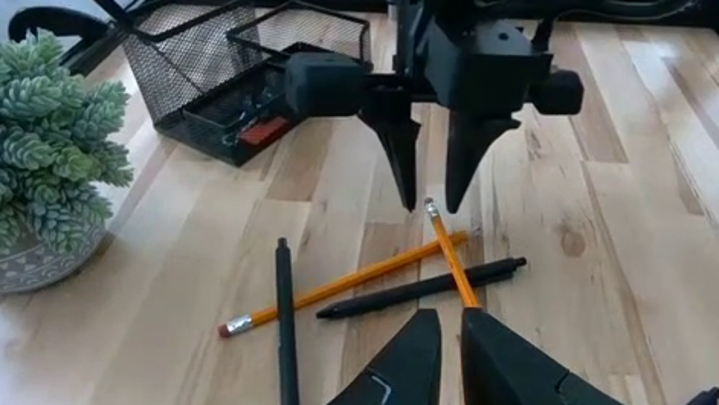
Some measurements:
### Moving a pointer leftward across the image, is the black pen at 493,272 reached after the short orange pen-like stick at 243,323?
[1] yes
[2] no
[2]

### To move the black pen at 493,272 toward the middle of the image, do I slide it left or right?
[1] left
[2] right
[1]

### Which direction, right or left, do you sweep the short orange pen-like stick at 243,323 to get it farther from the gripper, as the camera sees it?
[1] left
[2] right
[1]

